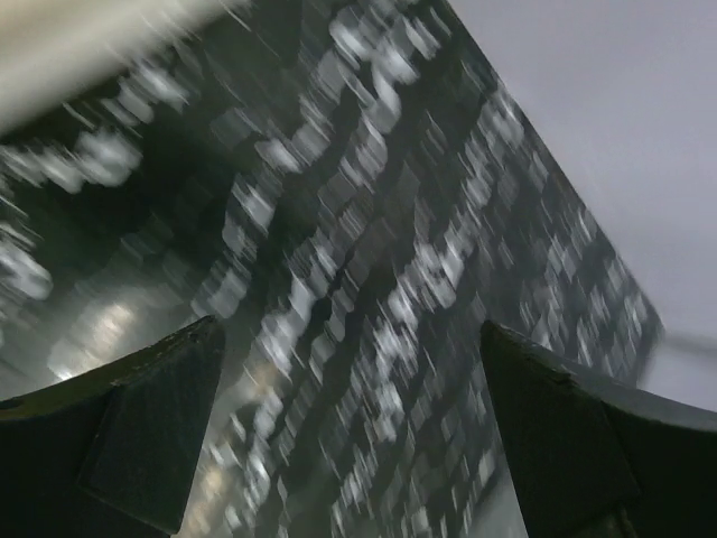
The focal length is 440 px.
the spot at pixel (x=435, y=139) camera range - 0.380 m
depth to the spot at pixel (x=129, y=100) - 0.236 m
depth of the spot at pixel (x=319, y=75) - 0.305 m
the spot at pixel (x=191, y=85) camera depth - 0.254 m
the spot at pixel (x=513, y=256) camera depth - 0.473 m
